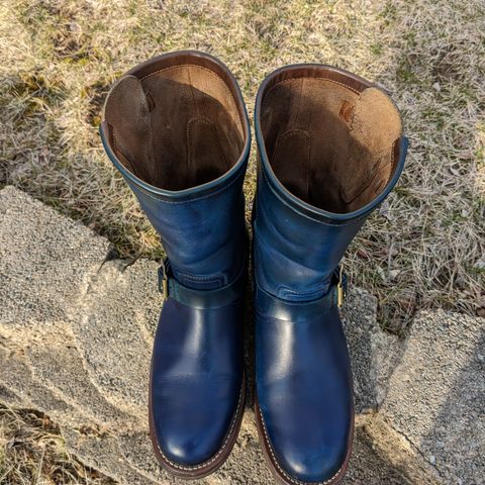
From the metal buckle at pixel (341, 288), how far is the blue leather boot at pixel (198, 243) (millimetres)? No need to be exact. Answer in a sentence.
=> The straight-line distance between the metal buckle at pixel (341, 288) and the blue leather boot at pixel (198, 243) is 166 millimeters.
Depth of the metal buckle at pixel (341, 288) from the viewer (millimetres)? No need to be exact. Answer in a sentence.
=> The camera depth at the metal buckle at pixel (341, 288) is 768 millimeters.
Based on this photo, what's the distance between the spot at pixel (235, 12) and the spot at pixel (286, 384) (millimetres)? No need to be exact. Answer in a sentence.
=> In the real scene, the spot at pixel (235, 12) and the spot at pixel (286, 384) are separated by 560 millimeters, point to point.
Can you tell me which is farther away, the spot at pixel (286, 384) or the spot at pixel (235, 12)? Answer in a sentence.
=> Of the pair the spot at pixel (286, 384) and the spot at pixel (235, 12), the one farther out is the spot at pixel (235, 12).
